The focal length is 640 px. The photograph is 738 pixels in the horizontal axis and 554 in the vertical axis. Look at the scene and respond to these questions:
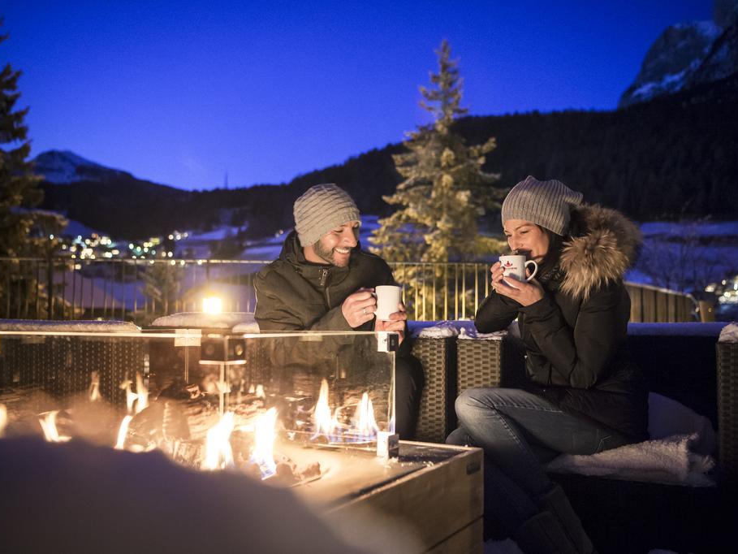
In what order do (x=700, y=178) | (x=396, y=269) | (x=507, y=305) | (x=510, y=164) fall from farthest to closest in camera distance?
(x=510, y=164)
(x=700, y=178)
(x=396, y=269)
(x=507, y=305)

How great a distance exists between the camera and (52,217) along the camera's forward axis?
47.5 ft

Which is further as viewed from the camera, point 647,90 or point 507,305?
point 647,90

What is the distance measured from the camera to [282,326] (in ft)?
9.29

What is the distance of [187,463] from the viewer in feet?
4.48

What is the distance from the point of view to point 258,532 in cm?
104

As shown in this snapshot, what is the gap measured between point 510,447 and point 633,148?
5634 cm

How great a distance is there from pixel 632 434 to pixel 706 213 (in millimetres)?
44442

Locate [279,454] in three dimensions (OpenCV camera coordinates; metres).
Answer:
(-0.22, 0.43, 1.57)

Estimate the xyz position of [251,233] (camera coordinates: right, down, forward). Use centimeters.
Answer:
(-1039, -383, 5641)

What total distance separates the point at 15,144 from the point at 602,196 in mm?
39192

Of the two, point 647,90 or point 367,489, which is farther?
point 647,90

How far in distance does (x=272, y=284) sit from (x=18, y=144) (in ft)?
43.4

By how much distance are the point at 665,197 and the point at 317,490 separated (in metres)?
47.0

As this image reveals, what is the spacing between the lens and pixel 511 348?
2979mm

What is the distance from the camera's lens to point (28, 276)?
42.6ft

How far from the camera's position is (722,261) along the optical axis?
25780mm

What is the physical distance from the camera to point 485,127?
63221 millimetres

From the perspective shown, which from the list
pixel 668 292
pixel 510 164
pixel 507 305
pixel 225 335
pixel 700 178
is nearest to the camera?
pixel 225 335

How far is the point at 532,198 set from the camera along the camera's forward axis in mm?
2479

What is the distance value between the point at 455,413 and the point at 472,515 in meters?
1.26

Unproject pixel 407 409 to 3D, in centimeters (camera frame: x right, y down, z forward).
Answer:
(16, 54, 262)
